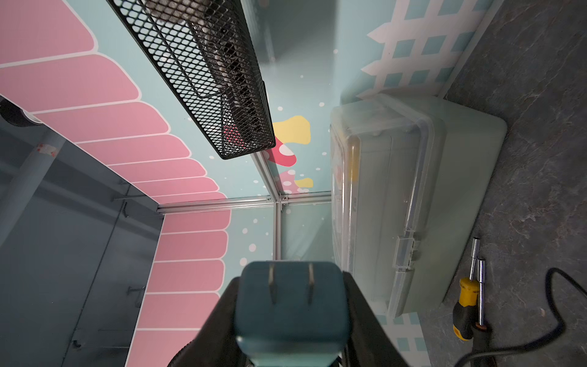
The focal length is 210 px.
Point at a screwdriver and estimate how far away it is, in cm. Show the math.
Pixel: (465, 307)
Edge pixels: (460, 338), (478, 238)
Apparent span = sqrt((478 - 460)**2 + (338 - 238)**2) = 102 px
Real span ~ 17.5 cm
Distance from the camera = focal length * real span / apparent span = 210 * 17.5 / 102 = 36.0 cm
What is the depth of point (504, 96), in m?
0.280
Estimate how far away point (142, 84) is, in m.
0.432
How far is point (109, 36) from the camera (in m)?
0.354
